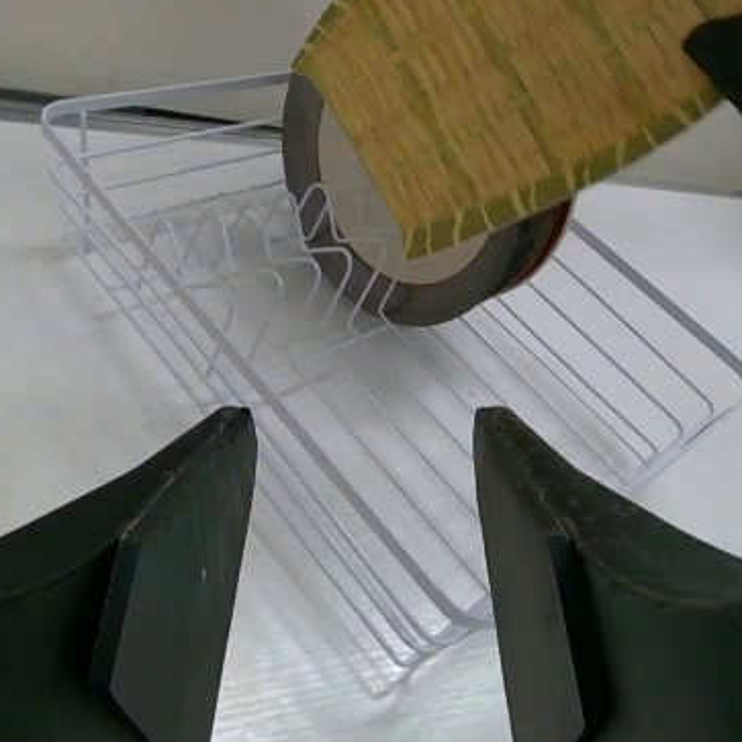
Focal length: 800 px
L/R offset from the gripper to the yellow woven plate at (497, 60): right 2.2 inches
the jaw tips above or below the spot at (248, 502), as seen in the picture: above
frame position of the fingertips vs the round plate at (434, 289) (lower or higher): lower
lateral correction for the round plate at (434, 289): right
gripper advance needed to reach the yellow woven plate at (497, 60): 10.0 inches
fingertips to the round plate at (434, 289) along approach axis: 11.7 inches
